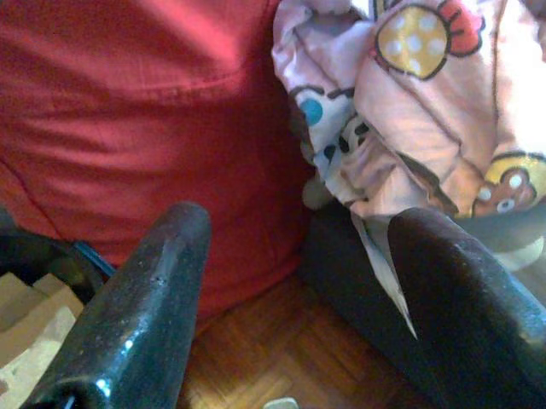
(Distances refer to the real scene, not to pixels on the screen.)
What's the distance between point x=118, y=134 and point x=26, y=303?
about 11.8 inches

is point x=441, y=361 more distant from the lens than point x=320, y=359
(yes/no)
no

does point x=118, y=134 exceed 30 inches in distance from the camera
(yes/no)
no

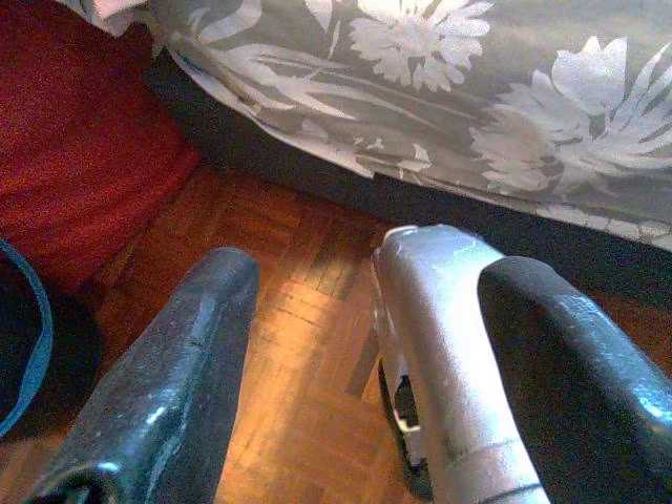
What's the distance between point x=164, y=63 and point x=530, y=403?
about 22.8 inches

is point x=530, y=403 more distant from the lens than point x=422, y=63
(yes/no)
no

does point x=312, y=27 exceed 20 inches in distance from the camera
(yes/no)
no

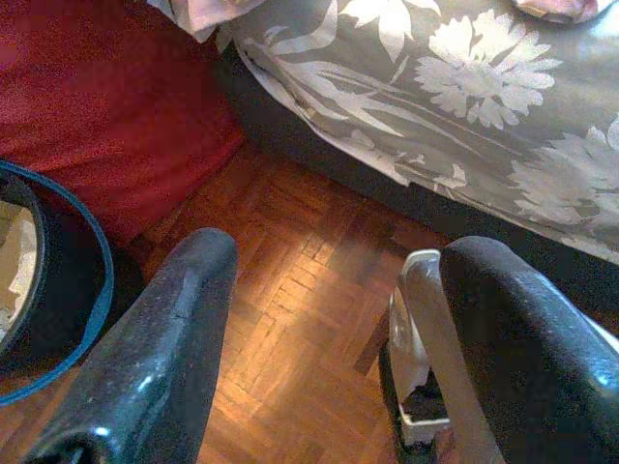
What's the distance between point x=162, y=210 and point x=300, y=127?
about 13.4 inches

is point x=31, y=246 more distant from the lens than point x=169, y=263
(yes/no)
yes

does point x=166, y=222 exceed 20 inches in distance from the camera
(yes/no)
yes

